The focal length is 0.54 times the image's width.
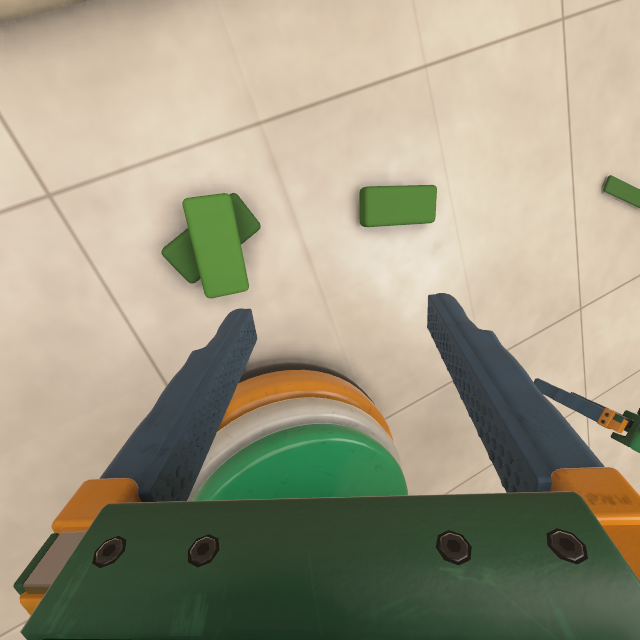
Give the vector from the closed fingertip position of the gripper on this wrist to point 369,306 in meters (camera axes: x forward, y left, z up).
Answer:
(0.506, -0.085, 0.024)

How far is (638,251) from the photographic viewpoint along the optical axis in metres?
0.89

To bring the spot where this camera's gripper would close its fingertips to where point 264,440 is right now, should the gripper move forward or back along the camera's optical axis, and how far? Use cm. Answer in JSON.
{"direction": "forward", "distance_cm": 30.4}

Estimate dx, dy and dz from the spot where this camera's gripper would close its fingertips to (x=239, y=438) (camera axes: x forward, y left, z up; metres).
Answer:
(0.313, 0.118, -0.161)

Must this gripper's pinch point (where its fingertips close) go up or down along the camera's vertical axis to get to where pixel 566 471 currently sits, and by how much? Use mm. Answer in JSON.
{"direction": "down", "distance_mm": 31}

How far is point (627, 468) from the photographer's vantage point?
1156 millimetres

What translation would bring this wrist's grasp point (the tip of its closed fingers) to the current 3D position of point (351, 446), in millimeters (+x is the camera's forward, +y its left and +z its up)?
(327, -35, -177)

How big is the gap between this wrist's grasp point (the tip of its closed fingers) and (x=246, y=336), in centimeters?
4.4

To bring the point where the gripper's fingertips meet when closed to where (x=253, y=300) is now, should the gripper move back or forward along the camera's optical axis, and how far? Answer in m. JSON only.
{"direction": "forward", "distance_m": 0.429}

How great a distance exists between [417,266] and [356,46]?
36.9cm

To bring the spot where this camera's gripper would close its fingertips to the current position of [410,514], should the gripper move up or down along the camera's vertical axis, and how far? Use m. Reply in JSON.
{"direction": "down", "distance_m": 0.032}

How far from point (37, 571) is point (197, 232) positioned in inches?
18.23

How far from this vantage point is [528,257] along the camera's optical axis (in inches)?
30.39

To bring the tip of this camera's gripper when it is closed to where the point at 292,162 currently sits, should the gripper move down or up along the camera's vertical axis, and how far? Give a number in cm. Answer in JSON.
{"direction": "up", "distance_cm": 24.5}

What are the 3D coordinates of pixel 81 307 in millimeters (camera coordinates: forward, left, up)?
(516, 345, 18)

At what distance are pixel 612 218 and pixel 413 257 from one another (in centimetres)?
53.3

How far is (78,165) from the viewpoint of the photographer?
1.543ft

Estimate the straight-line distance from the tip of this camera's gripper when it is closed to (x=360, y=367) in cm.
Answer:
55.0

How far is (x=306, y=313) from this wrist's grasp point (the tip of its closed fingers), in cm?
46.9

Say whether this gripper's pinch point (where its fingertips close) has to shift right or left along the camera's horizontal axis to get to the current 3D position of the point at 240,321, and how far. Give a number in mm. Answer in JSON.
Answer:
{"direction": "left", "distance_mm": 44}
